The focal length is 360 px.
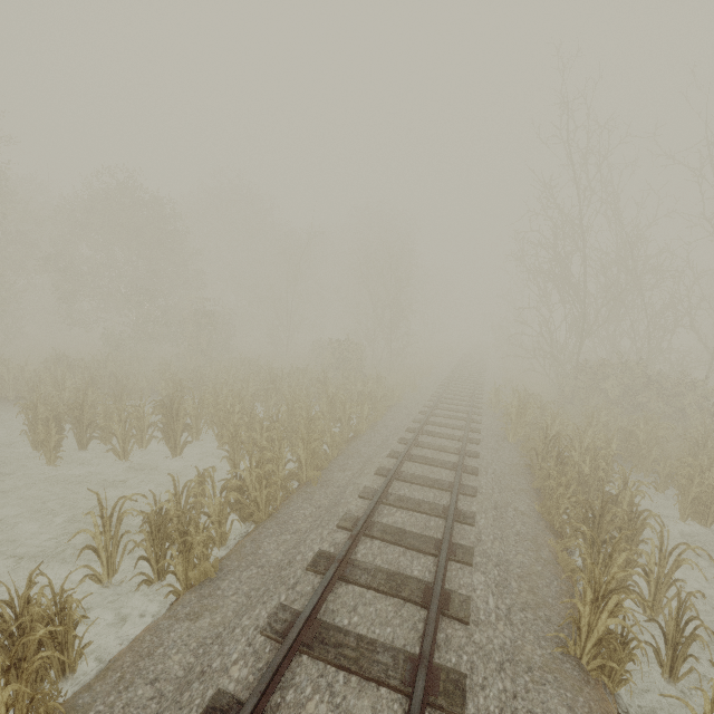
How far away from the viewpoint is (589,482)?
360 inches

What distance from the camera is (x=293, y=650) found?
14.0 feet

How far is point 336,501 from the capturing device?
788 centimetres

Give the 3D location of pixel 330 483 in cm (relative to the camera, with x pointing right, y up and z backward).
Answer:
(-65, -312, -880)

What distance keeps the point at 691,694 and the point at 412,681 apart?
14.5 ft

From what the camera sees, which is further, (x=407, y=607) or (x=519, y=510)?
(x=519, y=510)

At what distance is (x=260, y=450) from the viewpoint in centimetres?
995

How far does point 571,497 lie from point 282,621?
5.98 metres

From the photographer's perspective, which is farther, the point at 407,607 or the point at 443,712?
the point at 407,607

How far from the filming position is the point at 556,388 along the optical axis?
1955 cm

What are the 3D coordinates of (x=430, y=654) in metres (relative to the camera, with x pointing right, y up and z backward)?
(0.85, -3.48, -4.18)

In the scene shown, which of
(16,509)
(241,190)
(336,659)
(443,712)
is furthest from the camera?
(241,190)

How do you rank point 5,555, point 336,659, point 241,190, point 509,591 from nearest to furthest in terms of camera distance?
point 336,659
point 509,591
point 5,555
point 241,190

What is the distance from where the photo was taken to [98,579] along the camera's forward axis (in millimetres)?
5969

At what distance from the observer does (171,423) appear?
11.7 m

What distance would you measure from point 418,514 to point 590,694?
11.8ft

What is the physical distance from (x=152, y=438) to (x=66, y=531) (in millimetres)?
3921

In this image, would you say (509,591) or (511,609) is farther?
(509,591)

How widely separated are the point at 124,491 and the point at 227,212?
1229 inches

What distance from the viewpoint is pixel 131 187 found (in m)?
22.0

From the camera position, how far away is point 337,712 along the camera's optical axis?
3.71 m

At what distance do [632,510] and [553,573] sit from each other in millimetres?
2319
